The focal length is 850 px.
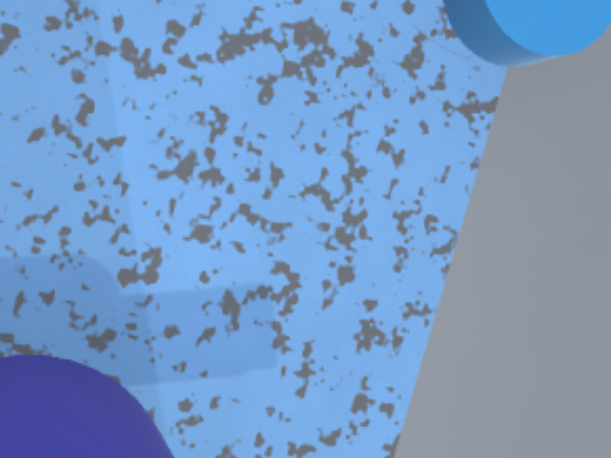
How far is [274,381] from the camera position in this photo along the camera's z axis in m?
0.229

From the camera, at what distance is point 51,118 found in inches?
8.18

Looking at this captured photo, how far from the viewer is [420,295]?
0.242 m

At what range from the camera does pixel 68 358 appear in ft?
0.695

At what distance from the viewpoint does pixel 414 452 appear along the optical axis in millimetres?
244

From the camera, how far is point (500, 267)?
0.822 ft

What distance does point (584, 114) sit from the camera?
25.7cm

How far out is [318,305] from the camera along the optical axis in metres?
0.233
